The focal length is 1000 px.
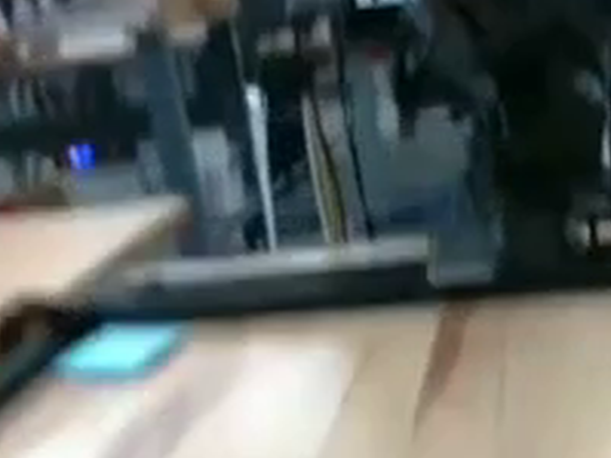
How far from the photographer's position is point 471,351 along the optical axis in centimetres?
64.0

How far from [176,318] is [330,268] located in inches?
5.33

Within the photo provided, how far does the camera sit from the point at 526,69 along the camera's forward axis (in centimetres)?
67.1

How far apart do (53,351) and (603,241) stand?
1.386 ft

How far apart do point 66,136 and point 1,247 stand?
1.787m

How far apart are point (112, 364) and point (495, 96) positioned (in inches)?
12.82

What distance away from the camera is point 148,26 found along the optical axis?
2.556m

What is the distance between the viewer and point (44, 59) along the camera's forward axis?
2.550 meters

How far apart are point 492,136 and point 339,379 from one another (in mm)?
201

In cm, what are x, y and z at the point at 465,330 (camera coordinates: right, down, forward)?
(10.9, 7.1, 68.0)

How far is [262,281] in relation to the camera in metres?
0.825

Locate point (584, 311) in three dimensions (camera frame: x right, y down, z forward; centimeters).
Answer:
(19.2, 5.8, 68.4)

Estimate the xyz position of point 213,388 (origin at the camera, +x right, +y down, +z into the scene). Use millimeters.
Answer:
(-61, 106, 649)

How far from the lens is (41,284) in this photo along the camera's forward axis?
968mm

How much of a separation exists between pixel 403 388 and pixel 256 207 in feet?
7.531

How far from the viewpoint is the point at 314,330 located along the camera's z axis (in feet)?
2.389

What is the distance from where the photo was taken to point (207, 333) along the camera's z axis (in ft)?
2.514

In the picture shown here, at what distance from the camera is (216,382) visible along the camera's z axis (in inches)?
26.01
